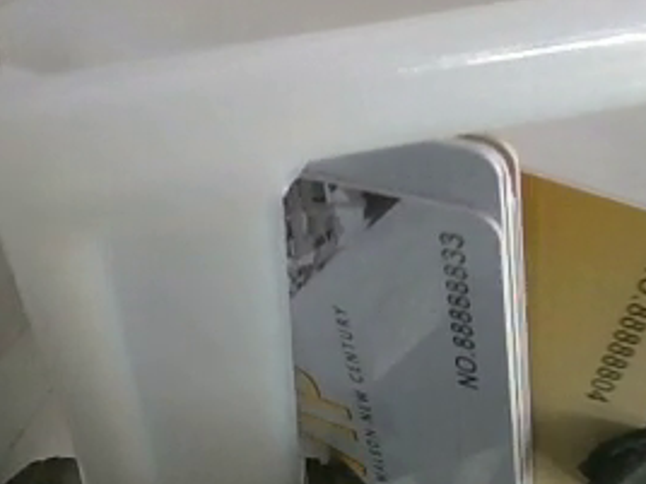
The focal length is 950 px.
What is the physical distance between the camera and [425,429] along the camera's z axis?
0.428ft

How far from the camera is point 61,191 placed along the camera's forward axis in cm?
9.3

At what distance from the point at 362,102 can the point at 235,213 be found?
1.7 centimetres

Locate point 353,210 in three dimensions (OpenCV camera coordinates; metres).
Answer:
(0.003, -0.004, 0.116)

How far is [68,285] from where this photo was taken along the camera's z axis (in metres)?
0.101

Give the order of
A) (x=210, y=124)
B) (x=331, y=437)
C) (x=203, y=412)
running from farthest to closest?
(x=331, y=437)
(x=203, y=412)
(x=210, y=124)

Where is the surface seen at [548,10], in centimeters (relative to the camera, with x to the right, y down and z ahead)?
(2.1, -2.1, 9.4)

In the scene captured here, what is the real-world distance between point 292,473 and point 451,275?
3.7cm

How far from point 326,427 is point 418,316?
0.031 meters

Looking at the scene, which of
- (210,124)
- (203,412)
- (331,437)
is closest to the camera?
(210,124)

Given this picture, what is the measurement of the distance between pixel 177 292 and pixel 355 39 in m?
0.033

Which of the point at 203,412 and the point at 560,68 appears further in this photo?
the point at 203,412

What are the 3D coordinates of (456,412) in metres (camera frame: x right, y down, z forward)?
(0.018, 0.023, 0.125)

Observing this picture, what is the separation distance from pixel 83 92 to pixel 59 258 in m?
0.019

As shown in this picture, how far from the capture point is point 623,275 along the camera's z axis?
0.352ft

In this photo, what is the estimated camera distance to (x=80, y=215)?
95mm

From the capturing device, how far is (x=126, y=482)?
0.399ft

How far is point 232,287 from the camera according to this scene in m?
0.105

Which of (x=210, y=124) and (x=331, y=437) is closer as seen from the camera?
(x=210, y=124)

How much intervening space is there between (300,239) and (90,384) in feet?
0.107

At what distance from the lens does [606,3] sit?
0.094 meters

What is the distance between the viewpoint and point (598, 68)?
0.308 ft

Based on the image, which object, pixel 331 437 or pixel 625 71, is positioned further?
pixel 331 437
